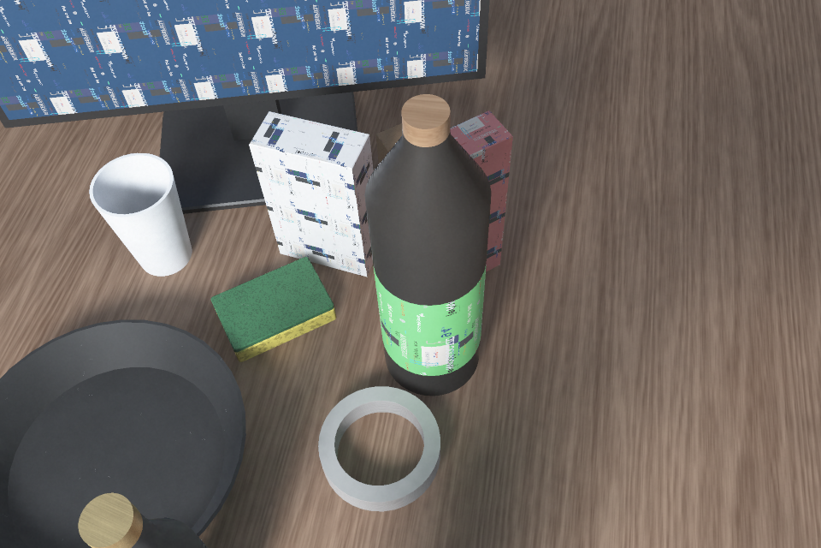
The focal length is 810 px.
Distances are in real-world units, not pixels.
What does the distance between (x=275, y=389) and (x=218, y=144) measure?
1.012ft

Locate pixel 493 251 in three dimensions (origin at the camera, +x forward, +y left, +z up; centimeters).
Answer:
(78.5, -8.0, 2.2)

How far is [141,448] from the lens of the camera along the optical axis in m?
0.713

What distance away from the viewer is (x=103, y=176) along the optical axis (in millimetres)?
755

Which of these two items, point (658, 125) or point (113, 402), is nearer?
point (113, 402)

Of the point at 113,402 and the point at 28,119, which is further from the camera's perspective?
the point at 28,119

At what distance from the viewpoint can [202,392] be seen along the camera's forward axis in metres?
0.741

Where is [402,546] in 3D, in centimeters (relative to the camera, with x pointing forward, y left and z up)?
(66.2, 0.7, -22.1)

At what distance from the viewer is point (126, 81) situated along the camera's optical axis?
0.808 metres

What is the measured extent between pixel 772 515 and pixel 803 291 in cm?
23.0

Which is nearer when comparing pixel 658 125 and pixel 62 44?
pixel 62 44

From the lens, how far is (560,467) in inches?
27.32

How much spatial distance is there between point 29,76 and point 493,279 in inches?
19.39

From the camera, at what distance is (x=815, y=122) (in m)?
0.904

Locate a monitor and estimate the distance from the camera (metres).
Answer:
[227, 69], 0.810 metres

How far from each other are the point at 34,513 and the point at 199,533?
0.532 ft

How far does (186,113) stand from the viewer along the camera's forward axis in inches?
36.68

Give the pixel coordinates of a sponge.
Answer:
(274,308)

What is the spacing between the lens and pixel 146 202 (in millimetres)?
806
